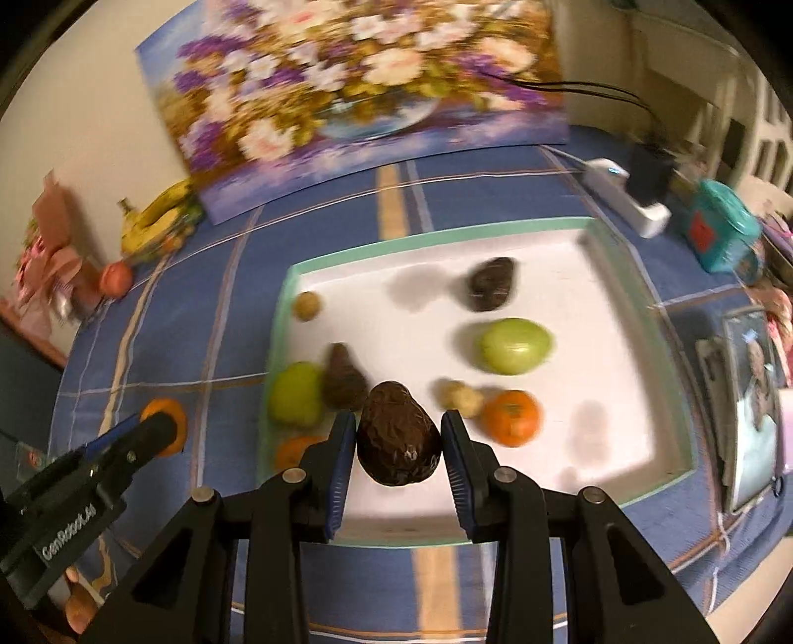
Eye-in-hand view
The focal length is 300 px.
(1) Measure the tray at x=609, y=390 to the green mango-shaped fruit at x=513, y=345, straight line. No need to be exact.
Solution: Approximately 3 in
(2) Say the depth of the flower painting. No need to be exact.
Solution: Approximately 11 in
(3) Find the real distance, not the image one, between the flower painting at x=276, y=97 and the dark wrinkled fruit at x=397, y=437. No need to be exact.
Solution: Approximately 17 in
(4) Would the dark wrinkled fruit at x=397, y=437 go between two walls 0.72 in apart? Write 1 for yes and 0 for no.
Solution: 0
